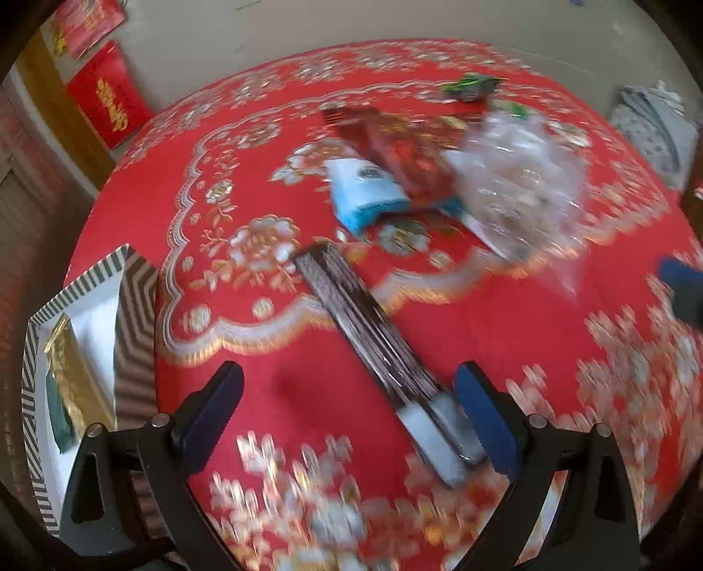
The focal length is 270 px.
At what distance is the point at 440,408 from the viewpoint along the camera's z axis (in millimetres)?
106

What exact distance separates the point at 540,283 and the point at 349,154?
0.541 ft

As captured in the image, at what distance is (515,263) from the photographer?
0.450 feet

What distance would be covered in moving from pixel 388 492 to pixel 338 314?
0.089m

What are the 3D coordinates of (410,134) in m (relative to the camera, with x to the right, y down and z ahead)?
(0.033, -0.083, 0.124)

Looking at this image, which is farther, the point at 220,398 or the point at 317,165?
the point at 317,165

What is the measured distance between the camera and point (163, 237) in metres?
0.185

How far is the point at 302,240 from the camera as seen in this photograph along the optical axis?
16.1cm

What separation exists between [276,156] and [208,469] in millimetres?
233

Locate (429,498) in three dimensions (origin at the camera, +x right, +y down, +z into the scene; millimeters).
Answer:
(36, 94, 91)

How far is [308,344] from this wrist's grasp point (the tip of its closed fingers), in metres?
0.021

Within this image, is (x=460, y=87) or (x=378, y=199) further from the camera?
(x=460, y=87)

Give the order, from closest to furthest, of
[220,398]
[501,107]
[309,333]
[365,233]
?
[220,398], [309,333], [365,233], [501,107]

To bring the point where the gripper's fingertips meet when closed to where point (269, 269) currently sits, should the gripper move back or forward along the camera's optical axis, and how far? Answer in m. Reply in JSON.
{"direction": "forward", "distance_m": 0.023}

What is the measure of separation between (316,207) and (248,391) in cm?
12.0

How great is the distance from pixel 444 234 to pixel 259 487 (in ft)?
0.562

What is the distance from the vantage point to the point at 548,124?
0.669 ft

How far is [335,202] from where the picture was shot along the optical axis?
0.497ft

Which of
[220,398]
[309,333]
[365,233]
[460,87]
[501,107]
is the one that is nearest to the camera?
[220,398]

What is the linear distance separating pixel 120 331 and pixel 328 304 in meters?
0.121

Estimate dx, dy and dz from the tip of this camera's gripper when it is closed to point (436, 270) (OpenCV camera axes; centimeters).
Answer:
(4.8, -4.5, 1.1)

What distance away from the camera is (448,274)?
0.140 meters

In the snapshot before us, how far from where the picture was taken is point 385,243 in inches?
6.00

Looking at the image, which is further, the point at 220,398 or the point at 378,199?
the point at 378,199

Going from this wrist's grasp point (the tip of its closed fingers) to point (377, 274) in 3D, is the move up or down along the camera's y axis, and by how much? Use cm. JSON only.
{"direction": "up", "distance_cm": 4.3}

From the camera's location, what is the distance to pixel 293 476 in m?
0.103

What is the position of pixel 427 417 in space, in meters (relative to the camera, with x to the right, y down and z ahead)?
(0.034, 0.055, 0.105)
